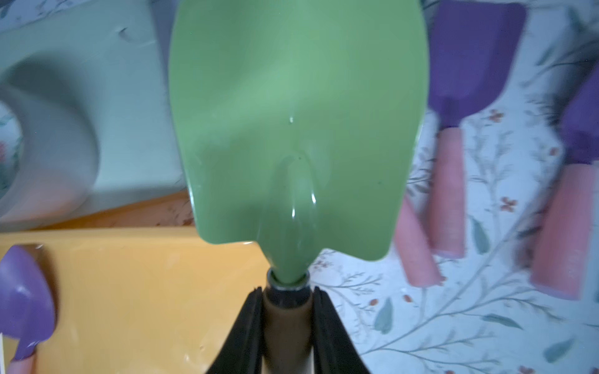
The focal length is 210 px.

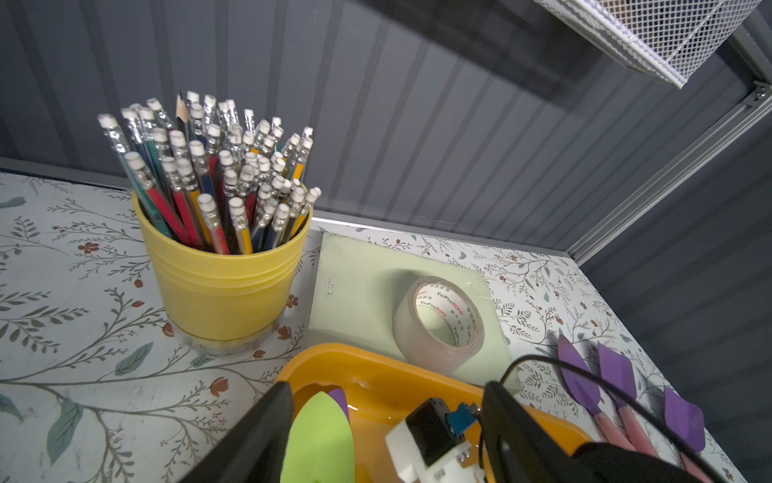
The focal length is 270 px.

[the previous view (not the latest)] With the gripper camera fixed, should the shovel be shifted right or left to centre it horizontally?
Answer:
left
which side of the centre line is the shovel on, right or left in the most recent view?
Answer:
right
